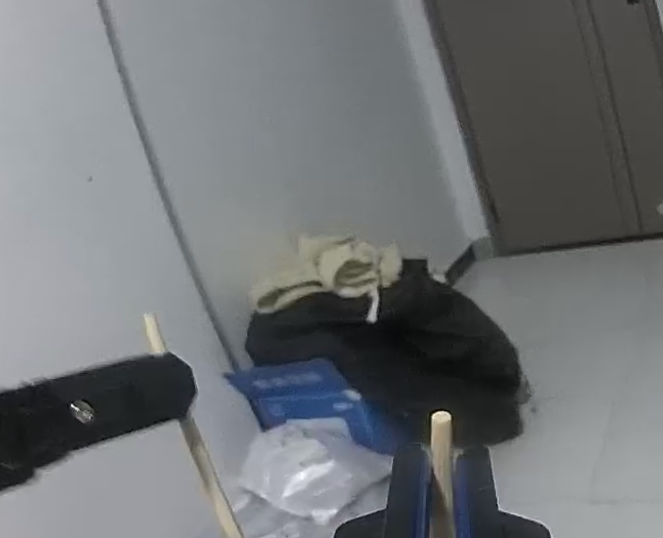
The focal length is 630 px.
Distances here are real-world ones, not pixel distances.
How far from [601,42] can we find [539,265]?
876 millimetres

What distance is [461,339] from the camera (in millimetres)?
1278

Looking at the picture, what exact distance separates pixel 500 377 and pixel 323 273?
441 mm

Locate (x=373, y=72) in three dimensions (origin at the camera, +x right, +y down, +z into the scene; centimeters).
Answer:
(12.7, -67.1, 208.5)

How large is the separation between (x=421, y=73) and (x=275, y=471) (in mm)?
1687

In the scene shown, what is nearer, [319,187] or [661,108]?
[319,187]

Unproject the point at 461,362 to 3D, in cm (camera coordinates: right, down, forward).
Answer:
(26.8, 19.4, 128.4)

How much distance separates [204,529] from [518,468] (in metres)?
0.681

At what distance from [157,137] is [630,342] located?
1291 mm

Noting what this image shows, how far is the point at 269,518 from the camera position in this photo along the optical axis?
3.913ft

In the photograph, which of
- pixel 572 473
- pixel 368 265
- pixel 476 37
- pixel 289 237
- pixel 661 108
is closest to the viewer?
pixel 572 473

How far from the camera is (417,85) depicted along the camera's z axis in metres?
2.333

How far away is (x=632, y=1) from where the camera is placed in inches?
74.06

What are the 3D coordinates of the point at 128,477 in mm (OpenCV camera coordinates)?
(-403, 391, 1134)

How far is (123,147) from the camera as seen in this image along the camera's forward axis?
1.234 m

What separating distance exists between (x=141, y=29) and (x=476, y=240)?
1684mm

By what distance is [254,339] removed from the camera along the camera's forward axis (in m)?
1.410

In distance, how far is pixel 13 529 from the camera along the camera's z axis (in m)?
0.918

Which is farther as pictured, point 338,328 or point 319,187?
point 319,187

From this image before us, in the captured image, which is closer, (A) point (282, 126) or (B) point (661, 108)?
(A) point (282, 126)

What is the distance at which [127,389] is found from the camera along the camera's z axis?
0.508 ft

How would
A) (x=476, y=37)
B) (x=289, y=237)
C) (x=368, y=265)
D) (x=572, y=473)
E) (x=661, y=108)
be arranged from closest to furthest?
(x=572, y=473) → (x=368, y=265) → (x=289, y=237) → (x=661, y=108) → (x=476, y=37)

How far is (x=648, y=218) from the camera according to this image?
7.123 feet
